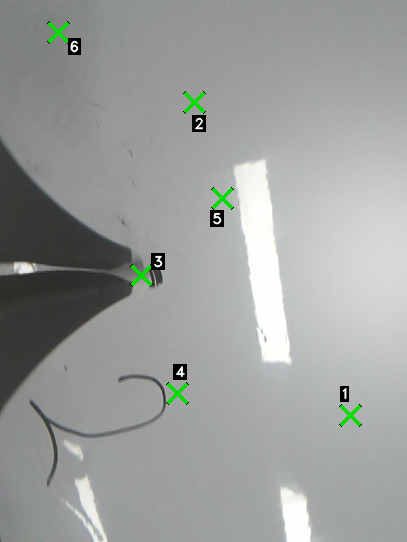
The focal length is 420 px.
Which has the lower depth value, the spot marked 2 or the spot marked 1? spot marked 2
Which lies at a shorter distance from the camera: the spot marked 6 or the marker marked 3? spot marked 6
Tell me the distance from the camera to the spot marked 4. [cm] 35.7
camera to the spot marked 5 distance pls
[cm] 33.4
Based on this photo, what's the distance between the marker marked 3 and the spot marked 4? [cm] 10.9
